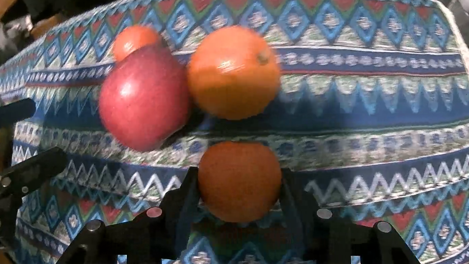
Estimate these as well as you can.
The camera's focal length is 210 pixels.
In camera terms, the target is the large orange at x=232, y=71: what left/right, up/down and forward/back move should the small tangerine at x=136, y=40 make to get there?
80 mm to the right, 37 mm down, 32 mm back
At a 100 mm opening, is the large orange at x=232, y=71 narrow enough for the gripper fingers?
yep
Toward which side of the frame must the large orange at x=232, y=71 be moved to get to the red apple? Say left or right.
left
If you start at the red apple and move toward the small tangerine in the picture, do you go down or up?
up
